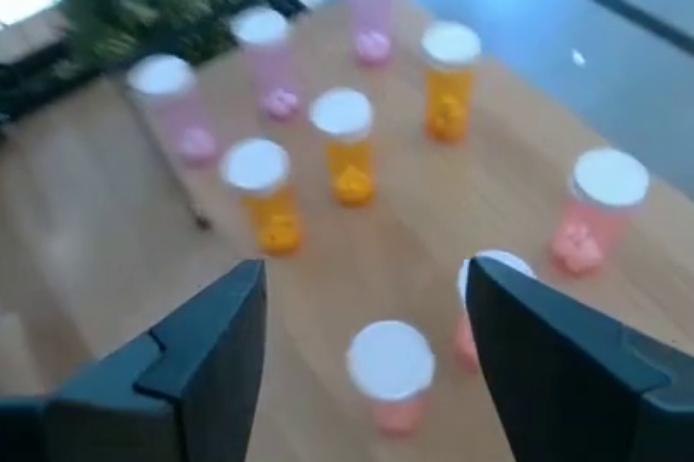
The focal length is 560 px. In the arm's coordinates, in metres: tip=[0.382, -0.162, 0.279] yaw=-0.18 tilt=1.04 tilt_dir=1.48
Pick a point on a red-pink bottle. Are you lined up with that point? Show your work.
Red-pink bottle: pixel (390, 365)
Spot straight below the gripper: (391, 386)
Offset right in the image: about 0.000 m
Offset up in the image: about 0.006 m
Image right, in the arm's axes = (cos(yaw), sin(yaw)) = (cos(-0.18), sin(-0.18)) = (0.984, -0.179)
Image up, in the arm's axes = (-sin(yaw), cos(yaw)) = (0.179, 0.984)
Move = offset right * image right + offset up * image up = 0.000 * (0.984, -0.179) + 0.006 * (0.179, 0.984) = (0.001, 0.006) m
Target = tip + move = (0.382, -0.162) + (0.001, 0.006) = (0.383, -0.156) m
Distance to move = sqrt(0.001^2 + 0.006^2) = 0.006 m
Lined up (within 0.02 m)? 0.006 < 0.02, so yes
